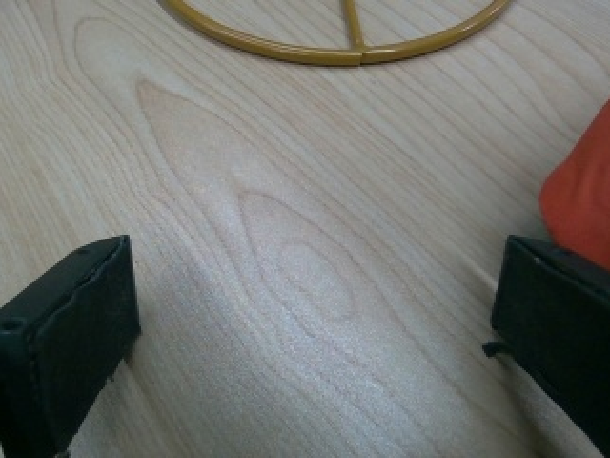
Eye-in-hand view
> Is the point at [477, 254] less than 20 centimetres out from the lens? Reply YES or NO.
YES
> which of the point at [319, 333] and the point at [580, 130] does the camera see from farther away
the point at [580, 130]
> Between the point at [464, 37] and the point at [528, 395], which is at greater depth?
the point at [464, 37]
